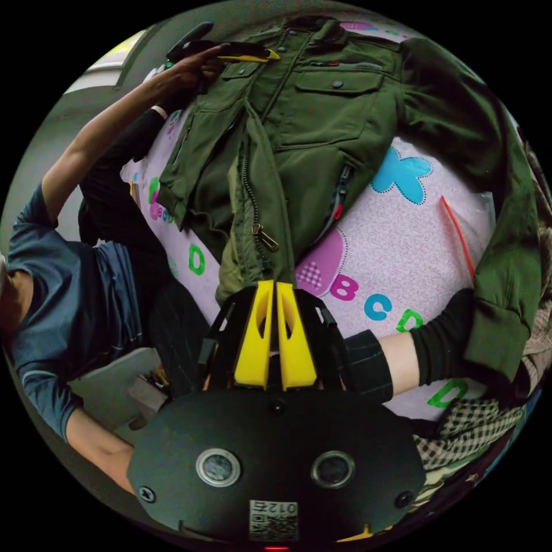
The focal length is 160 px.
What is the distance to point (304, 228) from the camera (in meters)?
0.176

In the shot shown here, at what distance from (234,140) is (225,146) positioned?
0.022m

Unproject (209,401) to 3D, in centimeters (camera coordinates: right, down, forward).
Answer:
(-2.3, 4.1, 4.2)

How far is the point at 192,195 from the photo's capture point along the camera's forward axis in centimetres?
29.3

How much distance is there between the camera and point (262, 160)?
14.8cm

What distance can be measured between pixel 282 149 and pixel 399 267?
8.26 inches

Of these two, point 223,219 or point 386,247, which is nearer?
point 386,247

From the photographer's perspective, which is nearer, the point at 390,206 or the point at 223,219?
the point at 390,206

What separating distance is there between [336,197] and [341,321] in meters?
0.167

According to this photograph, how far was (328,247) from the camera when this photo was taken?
208 mm

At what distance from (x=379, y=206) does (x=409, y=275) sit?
0.307ft

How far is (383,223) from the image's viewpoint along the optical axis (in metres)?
0.164

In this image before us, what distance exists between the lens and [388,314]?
0.605ft

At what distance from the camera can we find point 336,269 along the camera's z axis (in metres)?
0.209

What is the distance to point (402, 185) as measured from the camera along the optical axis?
0.455 feet

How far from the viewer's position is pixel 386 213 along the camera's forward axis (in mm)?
159

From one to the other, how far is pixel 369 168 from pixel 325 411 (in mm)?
223

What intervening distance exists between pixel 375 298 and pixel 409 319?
0.060m

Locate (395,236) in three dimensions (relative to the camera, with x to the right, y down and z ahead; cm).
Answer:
(14.3, -5.3, 16.0)

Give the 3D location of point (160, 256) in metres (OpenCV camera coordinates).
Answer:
(-0.372, -0.076, 0.428)

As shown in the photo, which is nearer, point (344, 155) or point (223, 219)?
point (344, 155)
